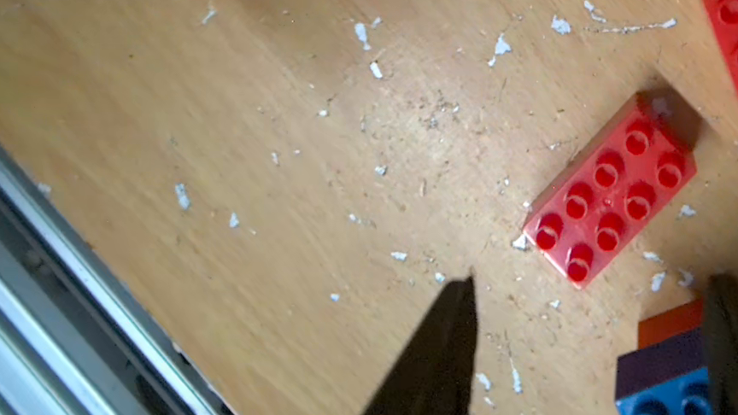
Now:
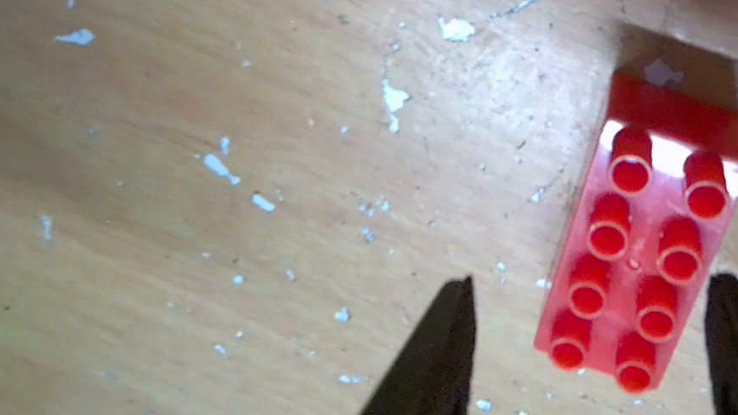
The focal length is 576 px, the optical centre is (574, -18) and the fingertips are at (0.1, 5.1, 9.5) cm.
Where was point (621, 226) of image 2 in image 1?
[615, 172]
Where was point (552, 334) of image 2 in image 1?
[539, 223]
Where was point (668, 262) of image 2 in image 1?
[629, 206]
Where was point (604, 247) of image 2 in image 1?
[598, 180]
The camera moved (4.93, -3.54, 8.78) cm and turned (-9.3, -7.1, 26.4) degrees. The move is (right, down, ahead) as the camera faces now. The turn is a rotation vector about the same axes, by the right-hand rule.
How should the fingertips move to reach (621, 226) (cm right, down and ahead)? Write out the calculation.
In image 1: (615, 172)
Lens distortion: small
Corrected for the turn = (615, 172) rotated by (9.3, 7.1, -26.4) degrees = (742, 26)
Disparity in y = 26 - 226 = -200 px
Pixels from centre = 26 - (-18) = 44 px
Depth = (focal length × move down - pixels from centre × move ahead) / disparity = (576 × (-3.54) - 44 × 8.78) / (-200) = (-2039.04 - 386.32) / (-200) = -2425.36 / (-200) = 12.1 cm
Right of the camera ≈ 1.0 cm
Down from the camera ≈ 4.8 cm
Offset = (right, down, depth) - fingertips = (1.0, 4.8, 12.1) - (0.1, 5.1, 9.5) = (0.9, -0.3, 2.6) cm
Between the fingers? no
